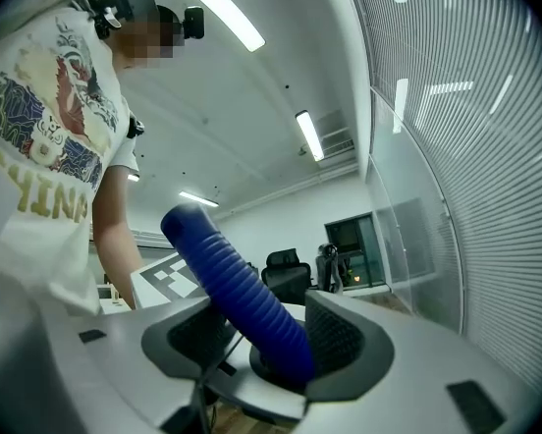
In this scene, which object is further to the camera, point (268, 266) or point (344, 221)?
point (344, 221)

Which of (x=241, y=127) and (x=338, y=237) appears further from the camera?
(x=338, y=237)

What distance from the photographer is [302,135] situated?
320.3 cm

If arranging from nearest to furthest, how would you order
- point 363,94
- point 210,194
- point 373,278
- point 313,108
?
point 363,94, point 313,108, point 373,278, point 210,194

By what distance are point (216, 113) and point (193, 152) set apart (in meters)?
1.113

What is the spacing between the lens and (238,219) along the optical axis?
5026 millimetres

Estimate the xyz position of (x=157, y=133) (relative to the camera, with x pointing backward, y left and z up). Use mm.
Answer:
(-2248, 2244, 1696)

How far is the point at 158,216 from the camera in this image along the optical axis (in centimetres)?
422.9

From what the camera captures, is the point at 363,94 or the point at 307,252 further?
the point at 307,252

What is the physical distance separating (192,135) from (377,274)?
17.153 feet

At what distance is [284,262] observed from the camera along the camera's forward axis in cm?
144.8

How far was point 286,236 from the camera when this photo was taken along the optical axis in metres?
4.119

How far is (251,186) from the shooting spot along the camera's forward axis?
4.665 m

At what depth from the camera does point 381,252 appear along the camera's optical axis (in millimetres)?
3050

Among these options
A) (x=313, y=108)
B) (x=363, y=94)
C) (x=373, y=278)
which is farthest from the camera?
(x=373, y=278)

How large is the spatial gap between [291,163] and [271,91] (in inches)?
81.44

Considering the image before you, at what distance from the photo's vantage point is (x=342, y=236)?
11.782ft

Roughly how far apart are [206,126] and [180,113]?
1.874 feet

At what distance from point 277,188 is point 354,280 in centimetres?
332.5

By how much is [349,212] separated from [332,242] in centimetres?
86.5

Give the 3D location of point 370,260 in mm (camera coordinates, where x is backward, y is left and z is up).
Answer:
(-3194, -2460, -1065)

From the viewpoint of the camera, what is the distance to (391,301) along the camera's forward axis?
206.4 cm

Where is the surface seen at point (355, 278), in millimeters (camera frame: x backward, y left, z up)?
(-3298, -2151, -1536)
